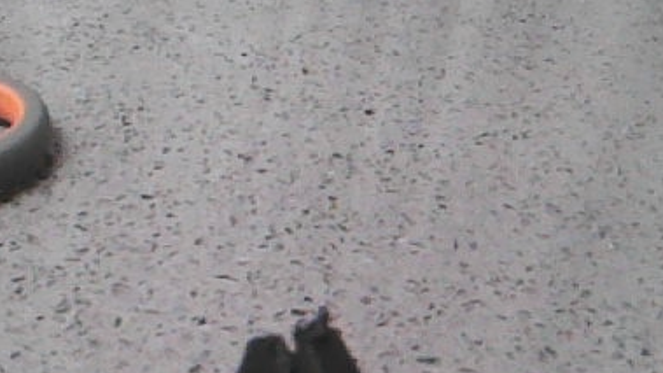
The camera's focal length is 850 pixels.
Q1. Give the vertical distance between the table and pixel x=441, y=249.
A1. 0.0in

